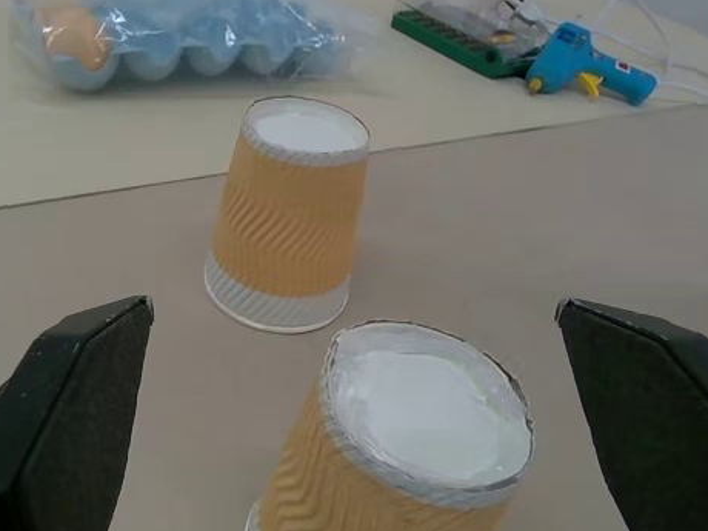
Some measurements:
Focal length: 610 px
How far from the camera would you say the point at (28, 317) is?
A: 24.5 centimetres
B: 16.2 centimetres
A: 24.5 centimetres
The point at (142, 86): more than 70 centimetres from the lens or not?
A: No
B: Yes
A: No
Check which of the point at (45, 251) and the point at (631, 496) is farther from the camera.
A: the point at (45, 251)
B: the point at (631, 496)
A: the point at (45, 251)
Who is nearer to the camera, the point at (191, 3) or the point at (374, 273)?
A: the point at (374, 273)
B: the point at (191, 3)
A: the point at (374, 273)
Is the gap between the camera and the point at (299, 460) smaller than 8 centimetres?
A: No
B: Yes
A: No
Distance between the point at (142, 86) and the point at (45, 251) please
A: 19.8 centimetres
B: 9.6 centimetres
A: 19.8 centimetres
